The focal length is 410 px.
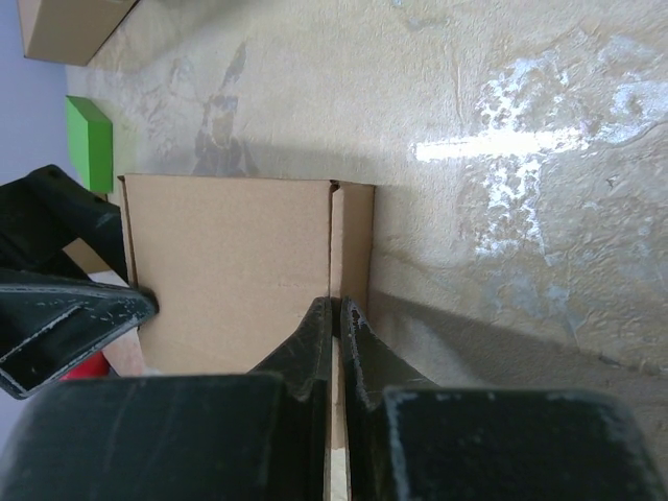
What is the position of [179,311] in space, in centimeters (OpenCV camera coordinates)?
(-8.0, 2.7, 19.9)

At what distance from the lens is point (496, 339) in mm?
127

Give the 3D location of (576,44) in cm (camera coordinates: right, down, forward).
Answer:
(5.8, -5.3, 10.0)

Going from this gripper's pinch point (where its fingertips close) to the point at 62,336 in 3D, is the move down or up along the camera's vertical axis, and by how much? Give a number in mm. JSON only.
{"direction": "down", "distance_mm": 23}

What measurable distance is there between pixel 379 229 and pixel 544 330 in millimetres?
69

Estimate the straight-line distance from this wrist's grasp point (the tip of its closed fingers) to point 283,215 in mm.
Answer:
39

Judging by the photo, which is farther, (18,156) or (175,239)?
(18,156)

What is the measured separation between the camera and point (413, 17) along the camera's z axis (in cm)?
13.5

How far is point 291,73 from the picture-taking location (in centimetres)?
19.0

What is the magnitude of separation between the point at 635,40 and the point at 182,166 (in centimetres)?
28.6

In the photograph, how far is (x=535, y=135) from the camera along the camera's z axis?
0.362 ft

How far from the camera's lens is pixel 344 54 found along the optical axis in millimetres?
162

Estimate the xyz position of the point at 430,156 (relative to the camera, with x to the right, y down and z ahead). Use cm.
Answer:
(2.9, -3.4, 13.7)

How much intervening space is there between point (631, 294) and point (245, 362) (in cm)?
14.4

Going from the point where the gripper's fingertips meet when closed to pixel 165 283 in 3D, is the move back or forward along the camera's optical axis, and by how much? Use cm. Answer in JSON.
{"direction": "forward", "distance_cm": 5.2}

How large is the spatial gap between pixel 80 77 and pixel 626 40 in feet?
2.127

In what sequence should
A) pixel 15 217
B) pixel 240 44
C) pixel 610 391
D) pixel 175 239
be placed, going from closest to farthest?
pixel 610 391, pixel 175 239, pixel 240 44, pixel 15 217

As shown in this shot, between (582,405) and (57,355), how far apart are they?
0.248 m

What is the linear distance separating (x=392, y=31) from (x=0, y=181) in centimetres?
70.9

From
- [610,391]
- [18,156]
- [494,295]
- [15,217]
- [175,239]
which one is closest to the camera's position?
[610,391]

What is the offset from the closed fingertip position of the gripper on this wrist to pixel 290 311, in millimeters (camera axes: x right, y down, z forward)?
(-19, 3, 11)

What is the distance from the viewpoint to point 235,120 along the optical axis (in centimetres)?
23.6

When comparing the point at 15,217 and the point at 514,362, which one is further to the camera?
the point at 15,217

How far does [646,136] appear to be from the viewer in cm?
9.2

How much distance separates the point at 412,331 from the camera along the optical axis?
153 millimetres

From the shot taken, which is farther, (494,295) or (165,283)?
(165,283)

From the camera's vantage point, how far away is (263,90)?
8.24 inches
